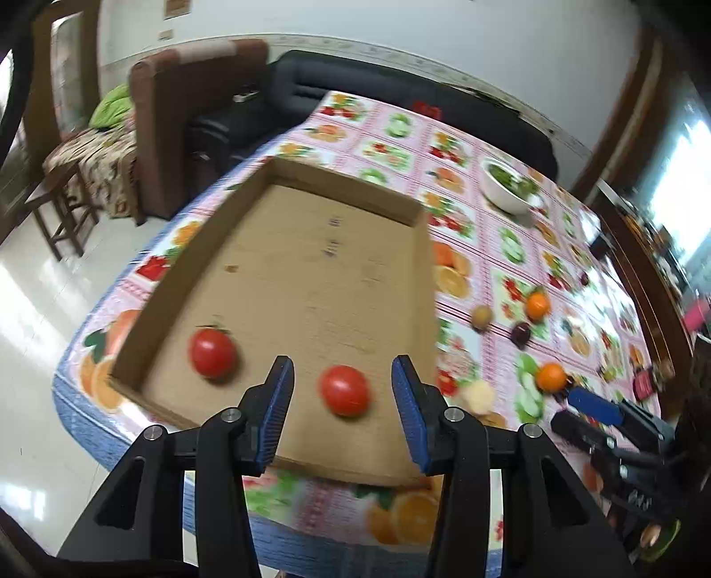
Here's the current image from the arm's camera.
How far away from the viewer does the point at (x=338, y=77) sit (meters)? Answer in JSON.
Answer:
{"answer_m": 1.183}
Of the two, the point at (x=493, y=371) and the point at (x=203, y=101), which is closest to the camera? Answer in JSON.
Answer:
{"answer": "point at (x=493, y=371)"}
How much is the distance from the point at (x=493, y=371) to the point at (x=249, y=459) (meters)? Answer in JSON.
Answer:
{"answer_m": 0.247}
